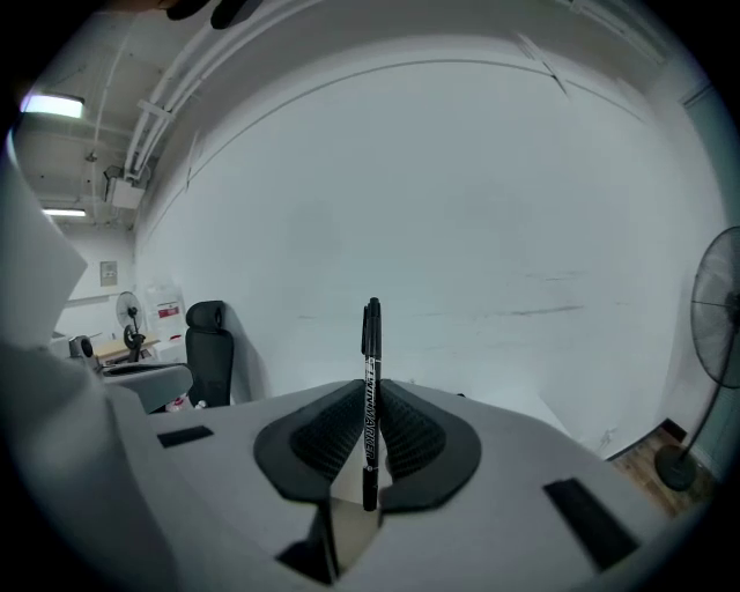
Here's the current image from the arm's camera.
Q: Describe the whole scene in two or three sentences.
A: A wide-angle view from a gripper shows its dark fingers with a black marker upright between them, facing a large white wall. A black office chair and a second fan are on the left, near some cluttered items, and a standing fan is on the right above a wood-look floor. Lights and pipes run along the ceiling at the upper left.
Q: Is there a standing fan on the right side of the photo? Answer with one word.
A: Yes
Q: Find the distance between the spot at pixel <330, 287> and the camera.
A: approximately 61.3 centimetres
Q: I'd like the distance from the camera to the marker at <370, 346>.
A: approximately 13.0 centimetres
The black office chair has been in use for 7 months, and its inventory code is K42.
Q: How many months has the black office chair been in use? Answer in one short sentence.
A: The black office chair has been in use for 7 months.
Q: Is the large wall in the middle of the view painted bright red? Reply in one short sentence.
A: No, the large wall is white.
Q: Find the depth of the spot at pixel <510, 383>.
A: approximately 46.2 centimetres
